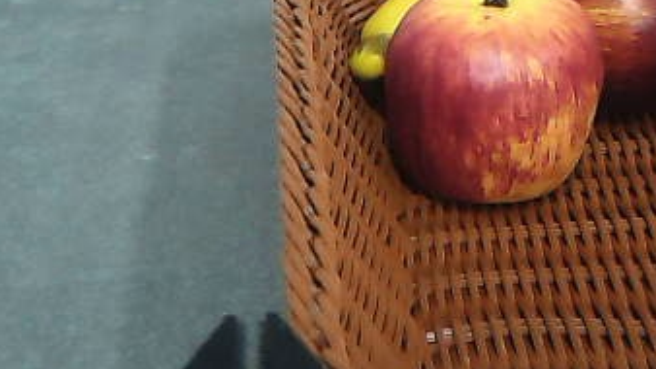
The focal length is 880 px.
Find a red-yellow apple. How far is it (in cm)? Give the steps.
Location: (495, 70)
Edge pixels: (385, 90), (598, 90)
Apparent span = 598 - 385 = 213 px
Physical span ≈ 6.6 cm
Depth = focal length * physical span / apparent span = 880 * 6.6 / 213 = 27.3 cm
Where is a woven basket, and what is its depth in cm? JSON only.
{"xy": [633, 340], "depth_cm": 24.9}
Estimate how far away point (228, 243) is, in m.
0.318
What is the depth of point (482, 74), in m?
0.267
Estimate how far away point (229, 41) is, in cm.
44.8
